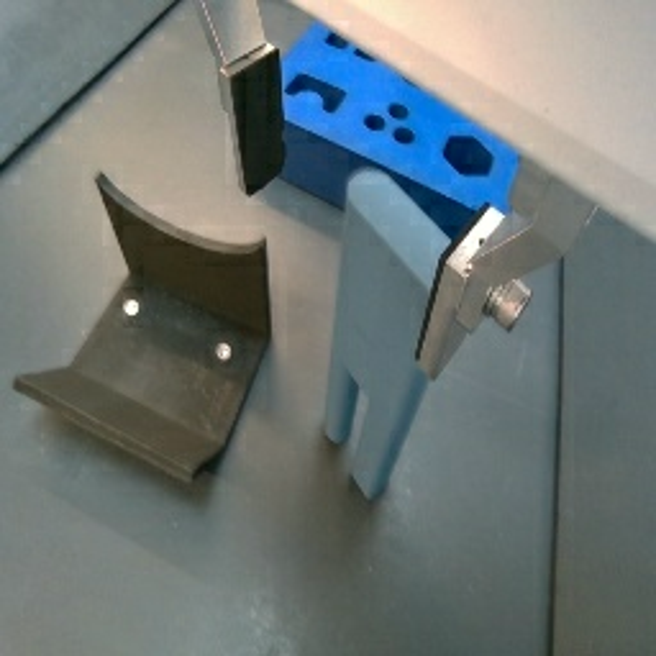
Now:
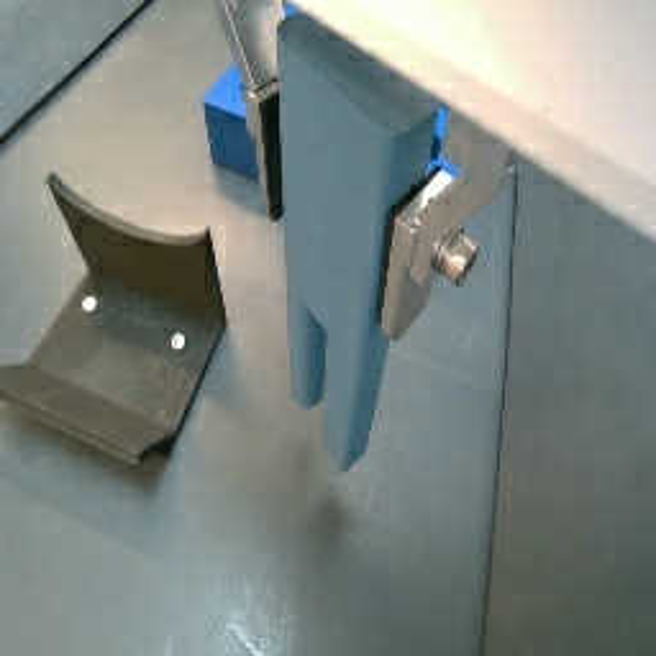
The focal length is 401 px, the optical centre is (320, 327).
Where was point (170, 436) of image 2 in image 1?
[219, 452]
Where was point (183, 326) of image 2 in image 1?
[228, 336]
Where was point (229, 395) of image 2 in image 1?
[275, 410]
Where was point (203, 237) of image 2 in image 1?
[259, 247]
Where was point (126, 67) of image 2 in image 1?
[162, 64]
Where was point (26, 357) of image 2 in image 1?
[68, 361]
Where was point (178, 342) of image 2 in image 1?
[223, 352]
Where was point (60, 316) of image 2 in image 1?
[101, 319]
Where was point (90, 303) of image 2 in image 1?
[133, 307]
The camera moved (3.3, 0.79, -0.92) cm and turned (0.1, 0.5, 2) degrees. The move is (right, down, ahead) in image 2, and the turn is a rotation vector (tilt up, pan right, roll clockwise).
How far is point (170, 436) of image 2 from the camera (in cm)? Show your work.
In image 1: (219, 452)
Lens distortion: small, but non-square pixels can throw off triangulation
Estimated depth ≈ 25.8 cm
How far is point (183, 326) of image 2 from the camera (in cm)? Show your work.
In image 1: (228, 336)
Lens distortion: small
With the camera's turn undone = (228, 336) rotated by (-0.1, -0.5, -2) degrees = (225, 340)
Shift in x = 225 - 183 = 42 px
Pixels from centre = 225 - 320 = -95 px
Depth = (focal length × move right - pixels from centre × move ahead) / shift = (401 × 3.3 - (-95) × (-0.92)) / 42 = (1323.3 - 87.4) / 42 = 1235.9 / 42 = 29.4 cm
